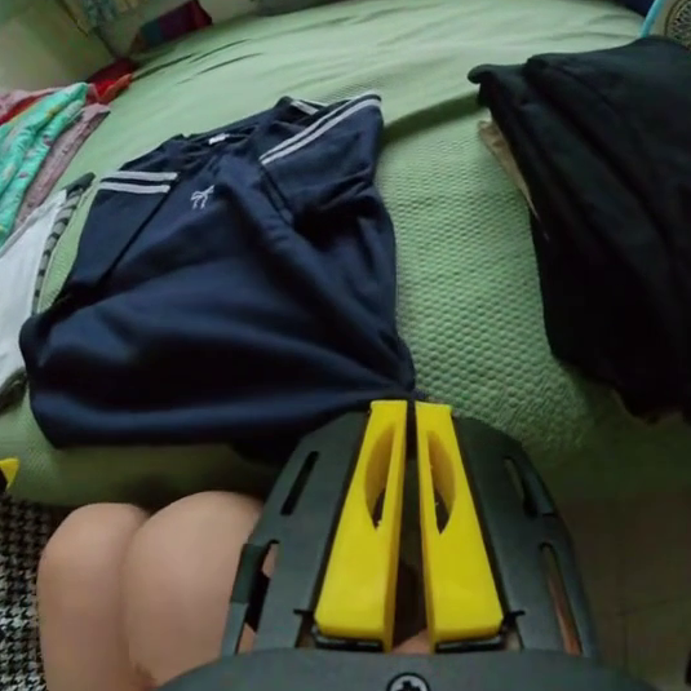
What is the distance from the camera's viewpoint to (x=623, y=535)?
1.578ft

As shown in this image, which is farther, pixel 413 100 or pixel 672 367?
pixel 413 100

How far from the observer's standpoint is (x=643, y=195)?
0.149 meters

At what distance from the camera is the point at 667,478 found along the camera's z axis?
196 millimetres

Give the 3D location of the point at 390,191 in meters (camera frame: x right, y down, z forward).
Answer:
(0.038, -0.149, 0.337)

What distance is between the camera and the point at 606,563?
0.469 m

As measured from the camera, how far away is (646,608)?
39.5 centimetres

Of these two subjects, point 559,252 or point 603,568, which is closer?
point 559,252

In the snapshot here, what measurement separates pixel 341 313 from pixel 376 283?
1.40 inches

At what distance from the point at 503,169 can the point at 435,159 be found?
6.8cm

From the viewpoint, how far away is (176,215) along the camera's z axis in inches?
16.12

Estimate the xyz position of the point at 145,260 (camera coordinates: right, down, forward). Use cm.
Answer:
(-22.8, -10.2, 38.6)

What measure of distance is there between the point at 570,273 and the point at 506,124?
14.0 centimetres

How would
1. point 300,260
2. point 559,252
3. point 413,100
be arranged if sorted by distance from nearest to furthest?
point 559,252
point 300,260
point 413,100

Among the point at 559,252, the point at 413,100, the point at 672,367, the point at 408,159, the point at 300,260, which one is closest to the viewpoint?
the point at 672,367

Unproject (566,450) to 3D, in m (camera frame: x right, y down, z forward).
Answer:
(0.153, 0.069, 0.210)

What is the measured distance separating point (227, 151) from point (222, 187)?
9.2 cm

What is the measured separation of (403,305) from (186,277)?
21.9 cm

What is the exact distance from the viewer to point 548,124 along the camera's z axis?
208mm

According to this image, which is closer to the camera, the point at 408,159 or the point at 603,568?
the point at 408,159

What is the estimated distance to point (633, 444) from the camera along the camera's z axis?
0.197 metres

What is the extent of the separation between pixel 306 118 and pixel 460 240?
12.01 inches

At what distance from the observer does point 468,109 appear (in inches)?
14.54
